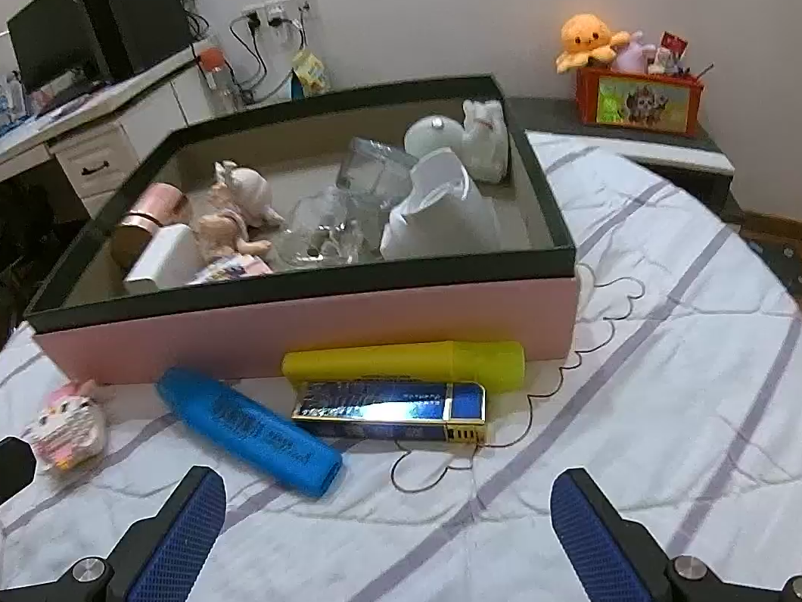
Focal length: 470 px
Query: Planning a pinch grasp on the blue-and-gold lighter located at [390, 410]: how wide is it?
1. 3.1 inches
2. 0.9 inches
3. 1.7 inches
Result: 2. 0.9 inches
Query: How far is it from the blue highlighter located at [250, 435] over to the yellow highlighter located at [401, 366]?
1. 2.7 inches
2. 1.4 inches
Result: 1. 2.7 inches
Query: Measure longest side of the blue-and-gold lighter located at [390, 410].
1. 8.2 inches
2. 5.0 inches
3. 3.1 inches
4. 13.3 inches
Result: 3. 3.1 inches
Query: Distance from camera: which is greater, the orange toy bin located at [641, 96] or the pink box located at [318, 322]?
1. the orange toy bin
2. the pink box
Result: 1. the orange toy bin
